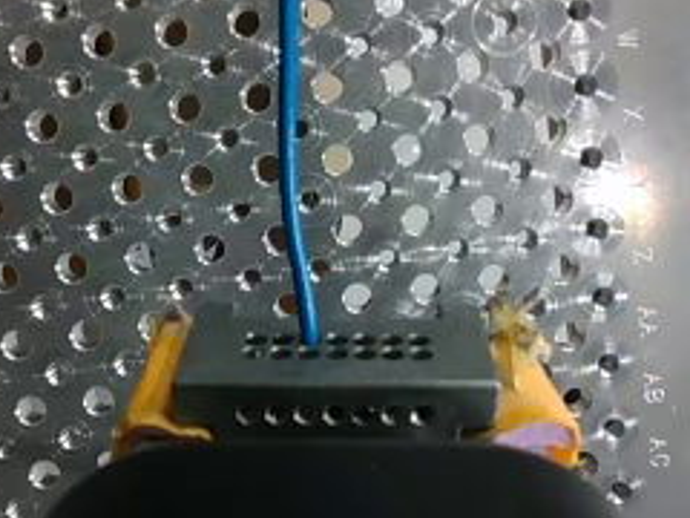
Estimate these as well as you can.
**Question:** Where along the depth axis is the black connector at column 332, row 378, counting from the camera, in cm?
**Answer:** 10.7 centimetres.

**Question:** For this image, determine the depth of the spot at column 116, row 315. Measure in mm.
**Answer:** 264 millimetres.

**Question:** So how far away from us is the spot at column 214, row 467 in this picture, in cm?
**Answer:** 8.3 centimetres.

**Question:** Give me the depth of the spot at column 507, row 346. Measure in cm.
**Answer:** 12.0 centimetres.

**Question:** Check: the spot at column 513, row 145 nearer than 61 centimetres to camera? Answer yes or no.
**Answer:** Yes.

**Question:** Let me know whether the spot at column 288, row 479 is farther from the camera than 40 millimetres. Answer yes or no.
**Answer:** Yes.

